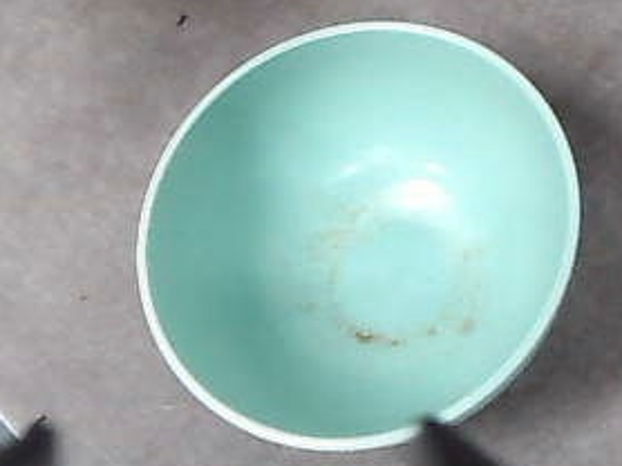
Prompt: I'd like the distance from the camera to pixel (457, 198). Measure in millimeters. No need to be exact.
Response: roughly 314 millimeters

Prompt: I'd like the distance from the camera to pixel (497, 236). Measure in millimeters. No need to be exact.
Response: roughly 301 millimeters

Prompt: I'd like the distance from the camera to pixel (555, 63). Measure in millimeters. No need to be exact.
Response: roughly 326 millimeters

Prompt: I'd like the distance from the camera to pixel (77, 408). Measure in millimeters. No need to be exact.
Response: roughly 334 millimeters

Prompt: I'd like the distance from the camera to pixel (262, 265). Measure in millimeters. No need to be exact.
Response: roughly 318 millimeters

